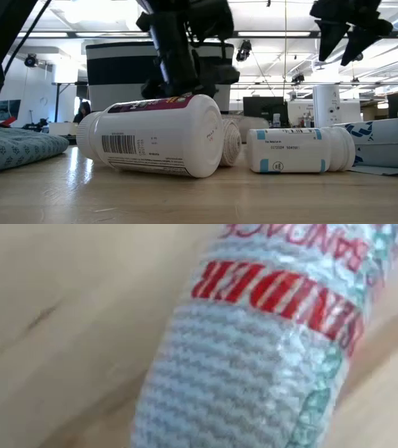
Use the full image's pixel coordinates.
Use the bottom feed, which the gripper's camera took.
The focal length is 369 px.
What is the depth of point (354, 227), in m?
0.07
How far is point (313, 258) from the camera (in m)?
0.07
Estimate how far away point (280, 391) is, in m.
0.07
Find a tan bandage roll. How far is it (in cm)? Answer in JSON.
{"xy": [263, 372], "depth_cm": 7.0}
